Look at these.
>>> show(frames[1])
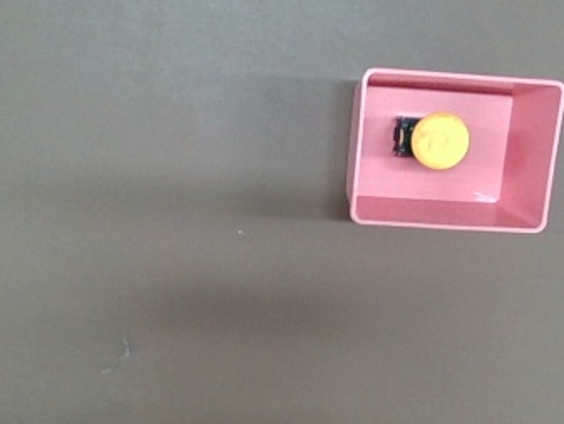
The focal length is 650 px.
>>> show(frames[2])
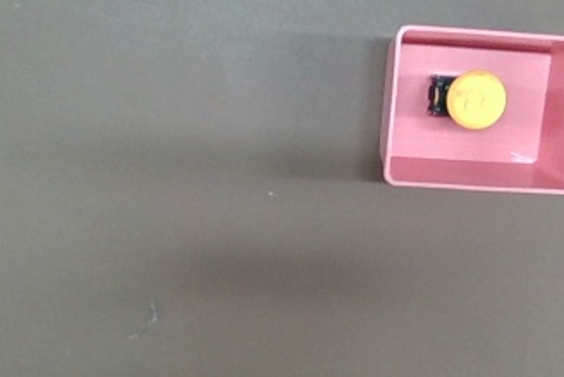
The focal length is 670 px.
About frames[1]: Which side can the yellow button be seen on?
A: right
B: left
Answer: A
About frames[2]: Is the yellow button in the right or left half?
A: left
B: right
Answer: B
